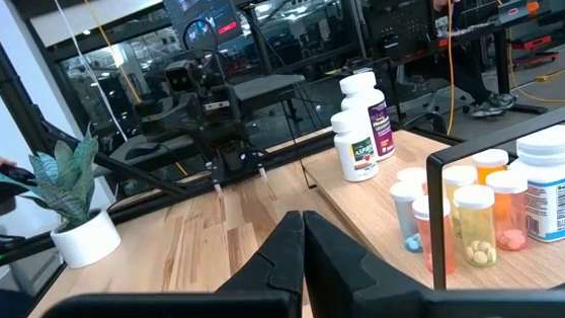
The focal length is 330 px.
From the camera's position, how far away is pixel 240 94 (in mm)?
1218

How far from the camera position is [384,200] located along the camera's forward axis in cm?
40.1

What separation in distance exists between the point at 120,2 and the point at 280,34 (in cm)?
159.9

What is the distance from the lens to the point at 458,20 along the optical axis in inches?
99.29

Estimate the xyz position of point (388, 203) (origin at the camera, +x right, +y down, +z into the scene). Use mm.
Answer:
(127, 53, 394)

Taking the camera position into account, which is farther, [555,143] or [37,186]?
[37,186]

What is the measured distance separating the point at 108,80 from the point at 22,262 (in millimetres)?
3067

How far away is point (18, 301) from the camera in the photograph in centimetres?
56.5

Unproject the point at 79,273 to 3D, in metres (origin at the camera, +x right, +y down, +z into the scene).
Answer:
(-0.351, 0.199, 0.547)

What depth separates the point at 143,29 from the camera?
325.3 centimetres

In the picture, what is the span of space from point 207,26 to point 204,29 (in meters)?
0.021

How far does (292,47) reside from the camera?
358.6 cm

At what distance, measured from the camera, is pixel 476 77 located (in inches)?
111.46

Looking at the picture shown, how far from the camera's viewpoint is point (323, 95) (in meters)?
3.608

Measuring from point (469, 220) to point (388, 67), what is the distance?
7.648 ft

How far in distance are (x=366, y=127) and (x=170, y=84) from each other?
32.8 centimetres

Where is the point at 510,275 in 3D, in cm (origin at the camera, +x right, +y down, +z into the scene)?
(17.3, 8.9, 24.8)

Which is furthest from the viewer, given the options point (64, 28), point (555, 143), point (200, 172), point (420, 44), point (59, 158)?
point (64, 28)

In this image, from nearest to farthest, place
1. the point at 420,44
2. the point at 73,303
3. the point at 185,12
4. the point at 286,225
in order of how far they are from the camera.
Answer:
1. the point at 73,303
2. the point at 286,225
3. the point at 185,12
4. the point at 420,44

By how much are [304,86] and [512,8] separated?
229.6cm

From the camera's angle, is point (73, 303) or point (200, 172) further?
point (200, 172)

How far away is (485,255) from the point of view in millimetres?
260

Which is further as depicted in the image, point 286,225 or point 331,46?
point 331,46
